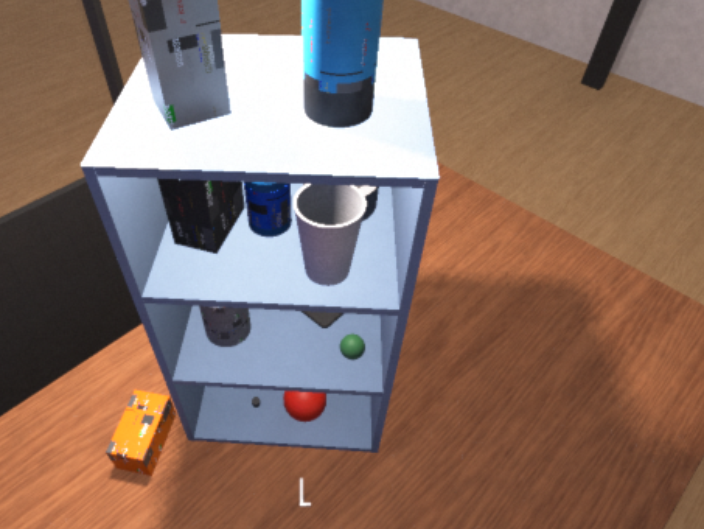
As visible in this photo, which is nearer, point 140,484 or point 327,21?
point 327,21

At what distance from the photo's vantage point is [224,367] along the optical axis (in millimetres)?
818

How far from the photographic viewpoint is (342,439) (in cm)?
96.7

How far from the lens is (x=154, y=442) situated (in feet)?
2.944

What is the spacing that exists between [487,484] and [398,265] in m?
0.489

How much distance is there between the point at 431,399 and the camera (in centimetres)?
104.8

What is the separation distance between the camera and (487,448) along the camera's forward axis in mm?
989

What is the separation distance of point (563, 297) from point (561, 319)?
0.064m

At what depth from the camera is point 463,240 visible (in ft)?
4.416

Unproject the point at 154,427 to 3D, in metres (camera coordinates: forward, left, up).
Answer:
(0.896, 0.340, -0.280)

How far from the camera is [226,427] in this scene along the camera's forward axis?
3.167 ft

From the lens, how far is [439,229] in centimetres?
136.7

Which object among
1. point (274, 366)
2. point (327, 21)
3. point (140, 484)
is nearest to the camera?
point (327, 21)

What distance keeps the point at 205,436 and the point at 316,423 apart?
0.201m

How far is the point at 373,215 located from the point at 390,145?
0.769ft

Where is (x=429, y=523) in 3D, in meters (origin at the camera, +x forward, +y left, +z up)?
(0.895, -0.125, -0.424)

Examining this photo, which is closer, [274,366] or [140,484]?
[274,366]
